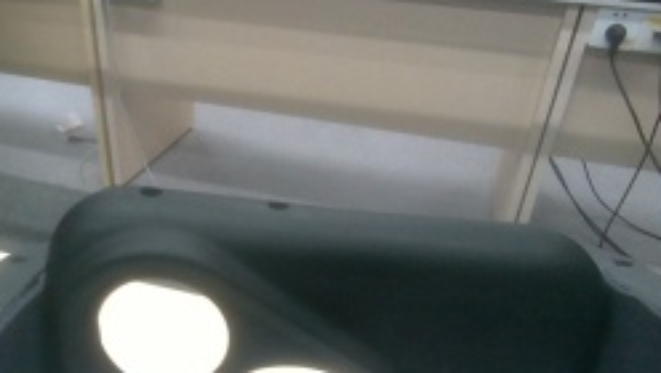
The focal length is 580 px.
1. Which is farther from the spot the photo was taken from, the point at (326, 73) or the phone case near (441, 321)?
point at (326, 73)
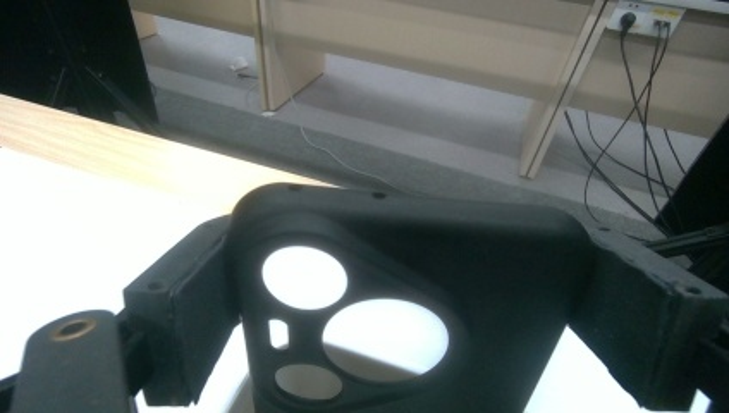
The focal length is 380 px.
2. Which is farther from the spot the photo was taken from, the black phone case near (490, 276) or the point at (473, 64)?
point at (473, 64)
